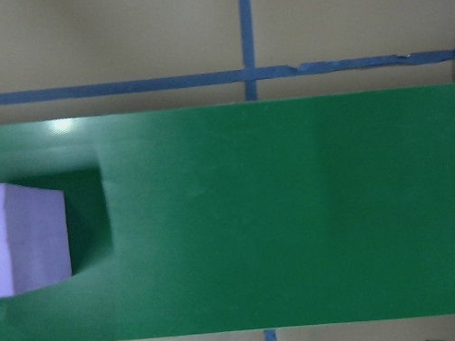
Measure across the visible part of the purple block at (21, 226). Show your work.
True size ~ 6.1 cm
Opposite edges: (21, 187), (21, 292)
Size in the image = 292 - 187 = 105 px
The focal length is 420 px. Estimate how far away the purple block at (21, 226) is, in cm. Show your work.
Distance = focal length * true size / size in the image = 420 * 6.1 / 105 = 24.4 cm
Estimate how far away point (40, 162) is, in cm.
27.4
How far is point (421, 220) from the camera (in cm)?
27.1
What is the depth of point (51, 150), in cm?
27.4
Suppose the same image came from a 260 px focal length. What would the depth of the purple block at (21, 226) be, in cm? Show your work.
Distance = focal length * true size / size in the image = 260 * 6.1 / 105 = 15.1 cm
